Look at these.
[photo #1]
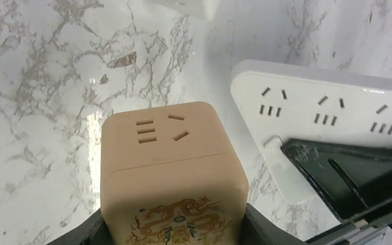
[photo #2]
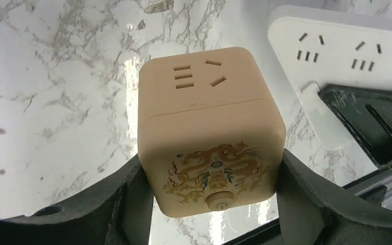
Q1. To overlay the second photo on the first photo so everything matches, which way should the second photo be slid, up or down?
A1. down

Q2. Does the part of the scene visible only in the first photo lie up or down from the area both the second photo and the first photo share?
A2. up

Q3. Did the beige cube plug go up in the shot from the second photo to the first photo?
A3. no

